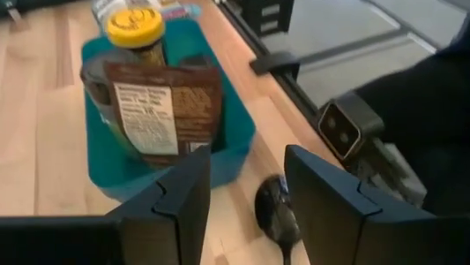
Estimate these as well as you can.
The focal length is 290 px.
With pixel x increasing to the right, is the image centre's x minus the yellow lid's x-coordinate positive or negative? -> positive
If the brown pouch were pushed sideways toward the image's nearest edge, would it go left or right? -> left
